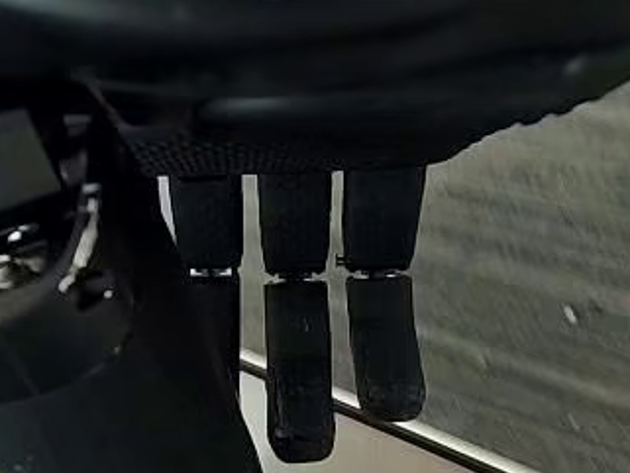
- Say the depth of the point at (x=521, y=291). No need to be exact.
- Its depth is about 61 centimeters.
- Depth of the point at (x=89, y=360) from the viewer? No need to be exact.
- Around 6 centimeters.
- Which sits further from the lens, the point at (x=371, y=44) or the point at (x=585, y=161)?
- The farther one is the point at (x=585, y=161).
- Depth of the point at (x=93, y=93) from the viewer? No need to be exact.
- Its depth is about 6 centimeters.
